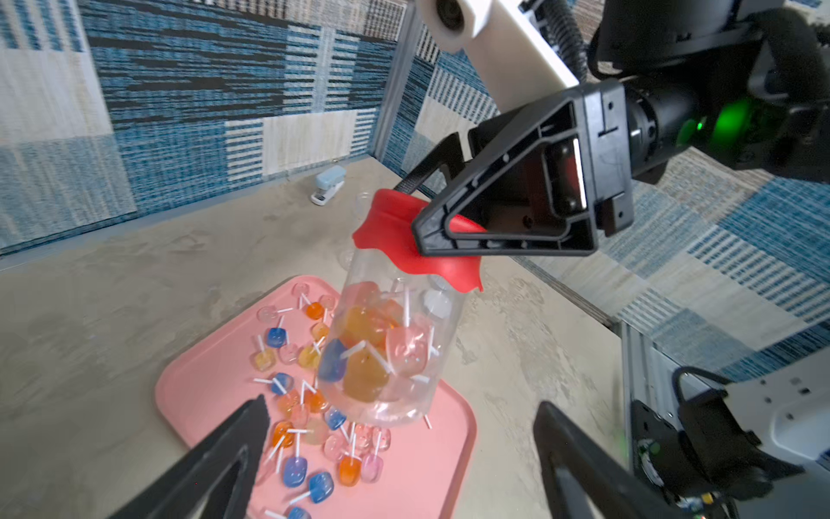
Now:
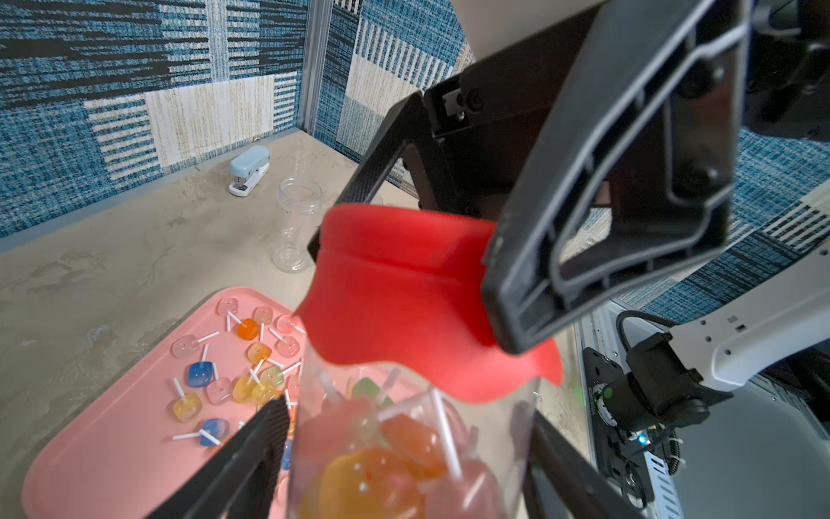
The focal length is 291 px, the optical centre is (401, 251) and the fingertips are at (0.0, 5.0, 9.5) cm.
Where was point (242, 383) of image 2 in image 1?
[306, 352]
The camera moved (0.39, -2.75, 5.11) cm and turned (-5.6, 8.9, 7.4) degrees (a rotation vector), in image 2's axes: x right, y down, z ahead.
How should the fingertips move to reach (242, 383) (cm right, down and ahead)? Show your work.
In image 1: (306, 352)
Lens distortion: small
Without the rotation = (306, 352) rotated by (5.6, -8.9, -7.4) degrees = (270, 341)
Parallax in y = 341 − 383 = -42 px
Pixels from centre = 341 − 251 = 90 px
Depth = (focal length × move down − pixels from centre × move ahead) ÷ parallax = (291 × (-2.75) − 90 × 5.11) ÷ (-42) = (-800.25 − 459.9) ÷ (-42) = -1260.15 ÷ (-42) = 30.0 cm
Right of the camera ≈ -16.4 cm
Down from the camera ≈ 12.8 cm
From the fingertips = (right, down, depth) − fingertips = (-16.4, 12.8, 30.0) − (0.0, 5.0, 9.5) = (-16.4, 7.8, 20.5) cm
Between the fingers? no
